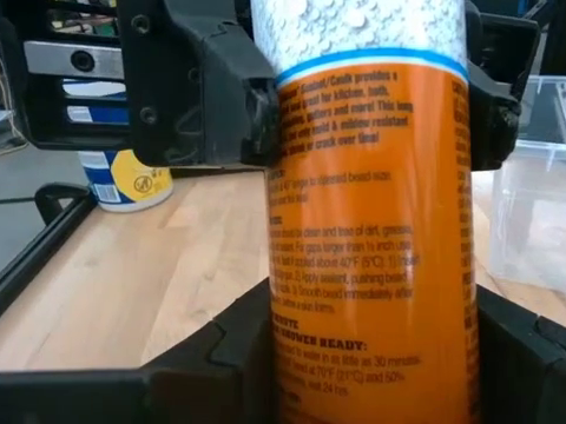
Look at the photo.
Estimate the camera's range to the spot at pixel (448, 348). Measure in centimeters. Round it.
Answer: Its depth is about 6 centimeters.
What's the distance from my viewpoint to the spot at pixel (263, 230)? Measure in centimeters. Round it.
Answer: Looks like 48 centimeters.
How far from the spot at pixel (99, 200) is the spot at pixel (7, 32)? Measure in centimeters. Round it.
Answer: Roughly 47 centimeters in a straight line.
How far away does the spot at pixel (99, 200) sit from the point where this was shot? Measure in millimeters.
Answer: Maybe 555 millimeters.
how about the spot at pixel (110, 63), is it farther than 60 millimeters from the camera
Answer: Yep
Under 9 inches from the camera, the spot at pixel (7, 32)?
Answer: Yep
